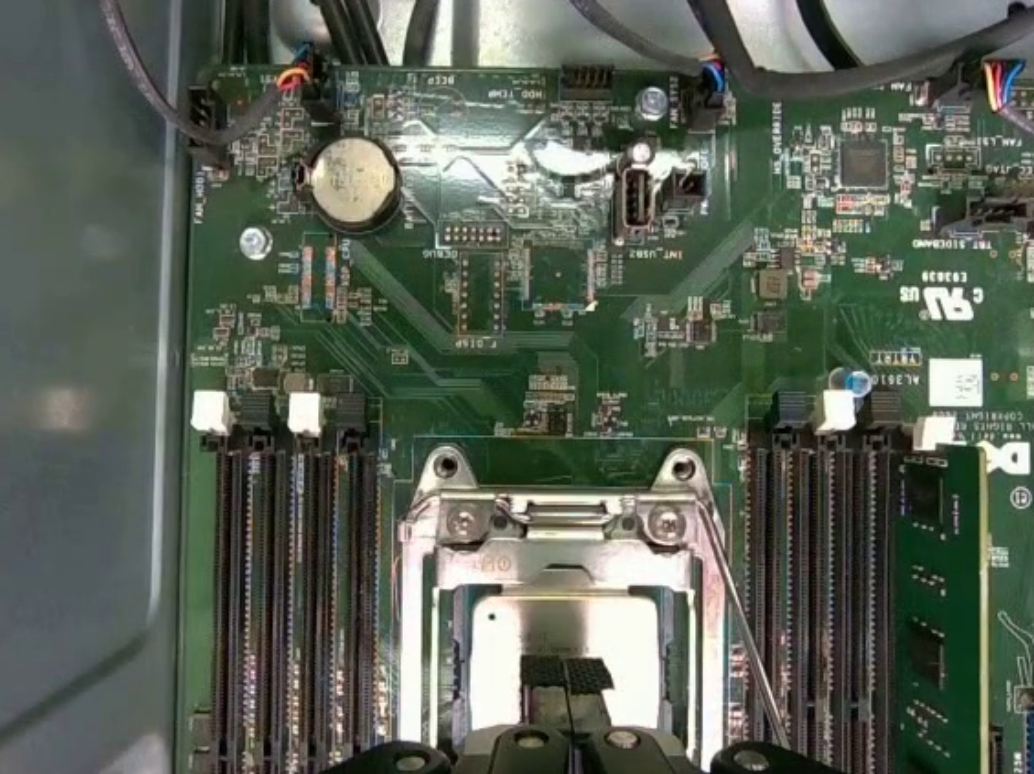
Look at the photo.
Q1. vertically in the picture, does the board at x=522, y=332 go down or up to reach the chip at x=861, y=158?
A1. up

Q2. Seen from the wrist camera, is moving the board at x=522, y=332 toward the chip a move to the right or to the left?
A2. right

